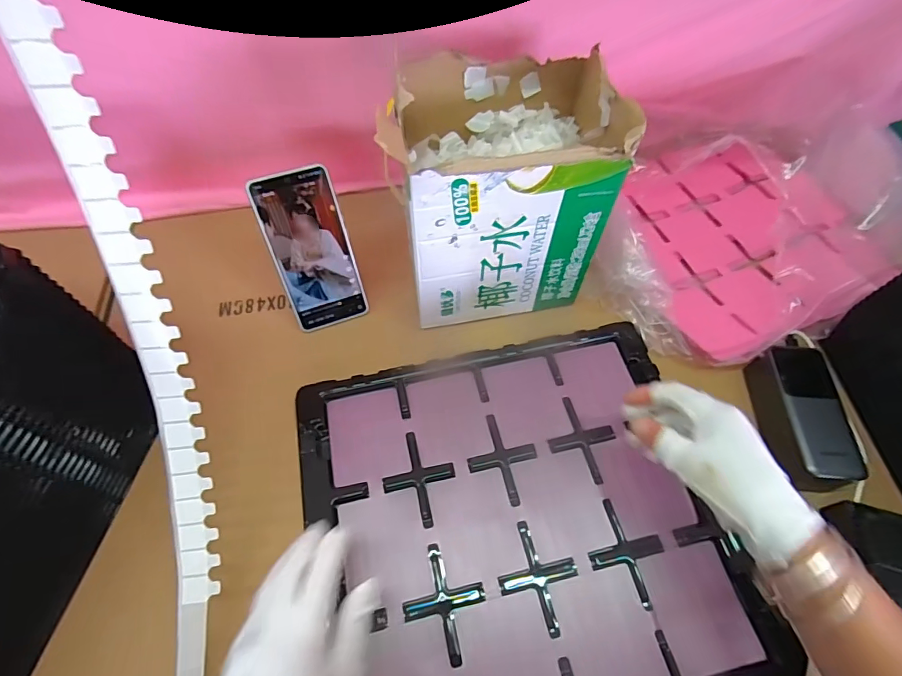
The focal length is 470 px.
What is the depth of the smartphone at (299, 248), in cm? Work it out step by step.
Opposite edges: (284, 172), (331, 325)
Actual span across the line of sight ≈ 16.6 cm
Span in pixels = sqrt((331 - 284)^2 + (325 - 172)^2) = 160 px
Depth = focal length * actual span / span in pixels = 470 * 16.6 / 160 = 48.8 cm
